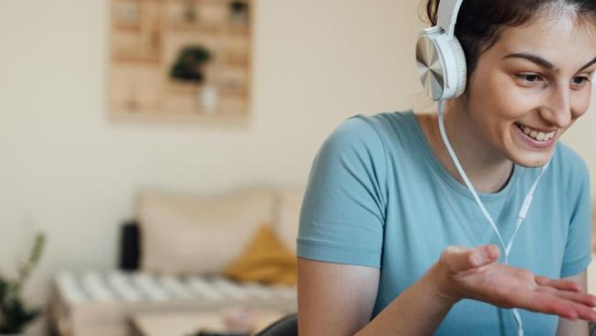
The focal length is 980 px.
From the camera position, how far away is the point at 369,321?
117 centimetres

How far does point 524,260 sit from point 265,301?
289cm

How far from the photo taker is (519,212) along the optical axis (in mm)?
1277

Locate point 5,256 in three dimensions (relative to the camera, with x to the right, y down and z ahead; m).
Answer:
(-1.35, 0.41, 4.69)

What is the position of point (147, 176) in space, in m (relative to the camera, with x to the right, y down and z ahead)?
(-0.73, 0.04, 4.88)

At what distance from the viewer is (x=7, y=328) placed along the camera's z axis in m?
4.38

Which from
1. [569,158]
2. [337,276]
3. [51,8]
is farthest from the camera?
[51,8]

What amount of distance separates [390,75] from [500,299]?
4503mm

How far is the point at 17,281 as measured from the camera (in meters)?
4.54

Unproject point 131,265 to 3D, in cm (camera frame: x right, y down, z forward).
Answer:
(-79, 47, 477)

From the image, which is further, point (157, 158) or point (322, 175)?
point (157, 158)

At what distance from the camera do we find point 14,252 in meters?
4.70

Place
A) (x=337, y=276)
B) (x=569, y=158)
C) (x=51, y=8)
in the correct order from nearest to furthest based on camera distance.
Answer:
(x=337, y=276) → (x=569, y=158) → (x=51, y=8)

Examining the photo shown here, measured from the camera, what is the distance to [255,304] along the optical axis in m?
4.04

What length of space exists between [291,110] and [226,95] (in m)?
0.34

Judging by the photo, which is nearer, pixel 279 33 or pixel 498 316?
pixel 498 316

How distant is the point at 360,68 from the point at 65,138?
1.54m

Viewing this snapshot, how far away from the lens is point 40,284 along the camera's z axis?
4763 millimetres

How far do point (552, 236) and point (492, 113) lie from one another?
9.7 inches

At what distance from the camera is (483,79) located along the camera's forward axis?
1.16 metres

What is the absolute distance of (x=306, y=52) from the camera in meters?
5.10

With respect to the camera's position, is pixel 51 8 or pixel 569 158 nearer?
pixel 569 158

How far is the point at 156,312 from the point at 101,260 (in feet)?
3.28
